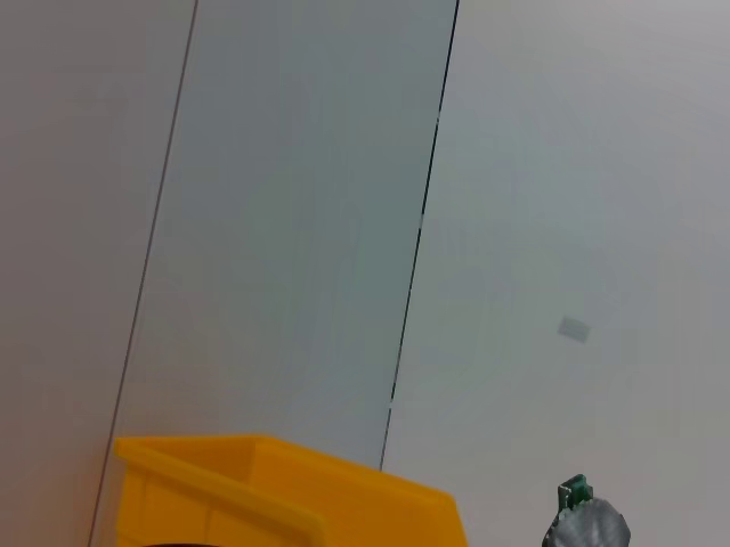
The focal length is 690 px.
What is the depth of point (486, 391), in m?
0.785
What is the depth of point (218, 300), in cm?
56.7
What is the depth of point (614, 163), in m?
0.756
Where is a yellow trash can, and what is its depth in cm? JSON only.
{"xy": [211, 490], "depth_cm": 41.2}
